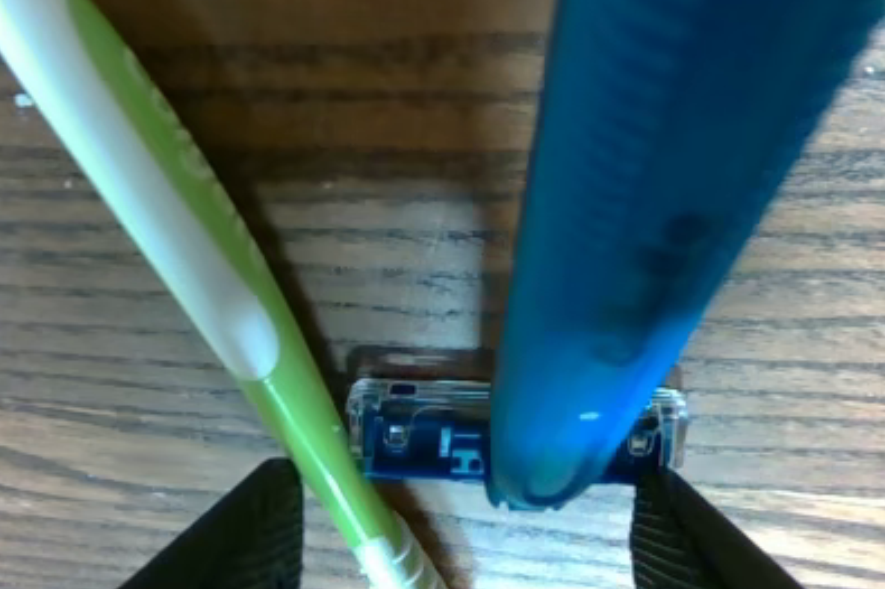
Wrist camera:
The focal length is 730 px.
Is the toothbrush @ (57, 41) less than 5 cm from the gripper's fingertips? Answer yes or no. No
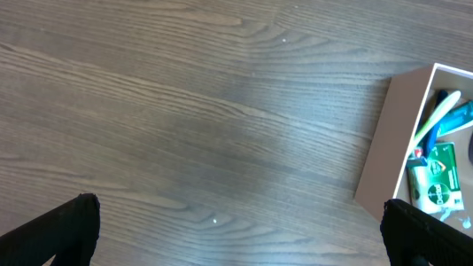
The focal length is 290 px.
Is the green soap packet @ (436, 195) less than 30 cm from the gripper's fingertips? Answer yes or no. No
